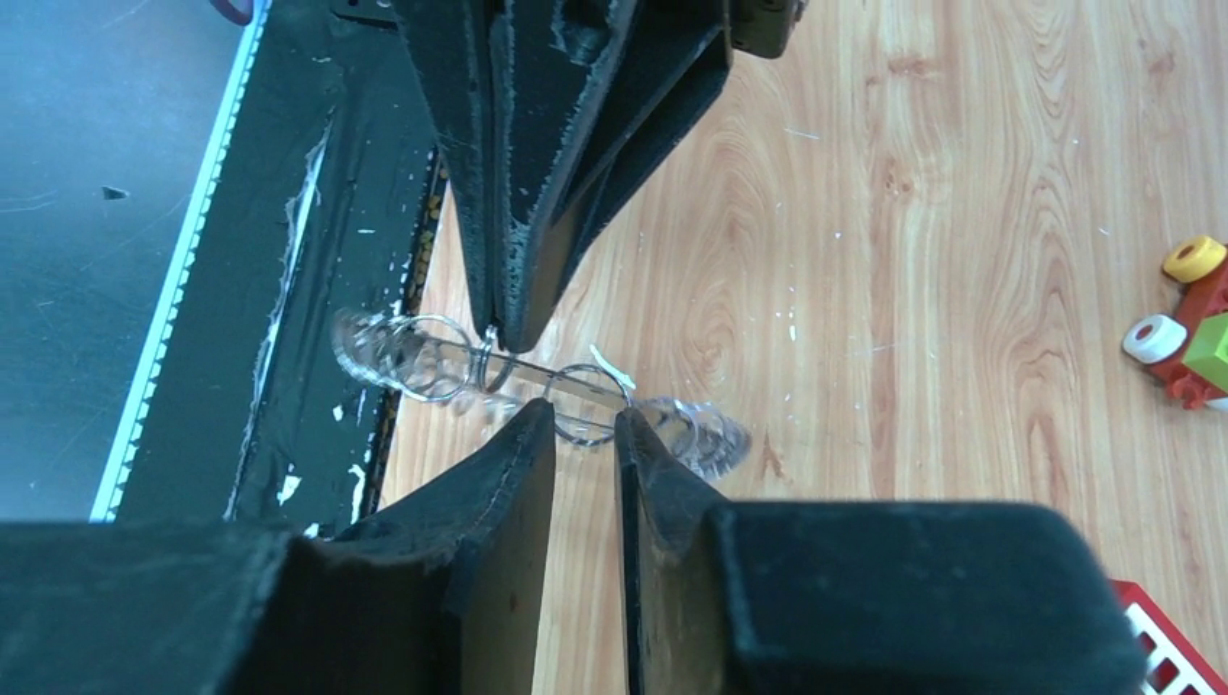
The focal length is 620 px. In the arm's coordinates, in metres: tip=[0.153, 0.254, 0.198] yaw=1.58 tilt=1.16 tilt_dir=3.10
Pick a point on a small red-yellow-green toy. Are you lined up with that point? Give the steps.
Small red-yellow-green toy: at (1195, 326)
Where the gripper would land if lowered vertically: (560, 475)
Gap right in the image ~ 0.356 m
Gap up in the image ~ 0.082 m
Image right, in the arm's axes = (cos(yaw), sin(yaw)) = (cos(1.58), sin(1.58)) = (-0.009, 1.000)
Image up, in the arm's axes = (-sin(yaw), cos(yaw)) = (-1.000, -0.009)
Move = gap right * image right + gap up * image up = 0.356 * (-0.009, 1.000) + 0.082 * (-1.000, -0.009) = (-0.085, 0.355) m
Goal = tip + move = (0.153, 0.254) + (-0.085, 0.355) = (0.068, 0.609) m
Distance to move = sqrt((-0.085)**2 + 0.355**2) = 0.365 m
Lined up (within 0.02 m)? 0.365 >= 0.02, so no
